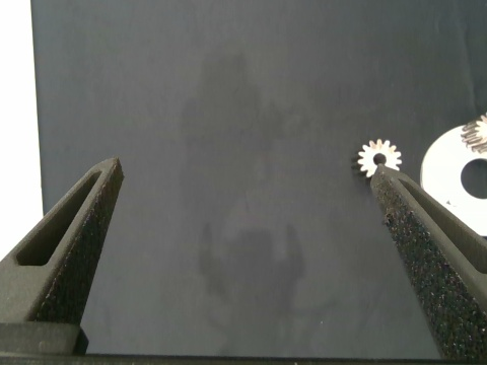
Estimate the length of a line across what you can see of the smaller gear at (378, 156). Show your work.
Real size ≈ 4.7 cm
Endpoints: (358, 162), (398, 151)
Apparent size = sqrt((398 - 358)^2 + (162 - 151)^2) = 41 px
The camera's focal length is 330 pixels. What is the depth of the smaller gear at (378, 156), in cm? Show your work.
Distance = focal length * real size / apparent size = 330 * 4.7 / 41 = 37.8 cm
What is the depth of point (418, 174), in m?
0.418
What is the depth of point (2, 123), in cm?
48.1
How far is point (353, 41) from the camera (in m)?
0.444
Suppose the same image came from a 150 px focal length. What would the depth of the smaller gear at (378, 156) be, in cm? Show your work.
Distance = focal length * real size / apparent size = 150 * 4.7 / 41 = 17.2 cm
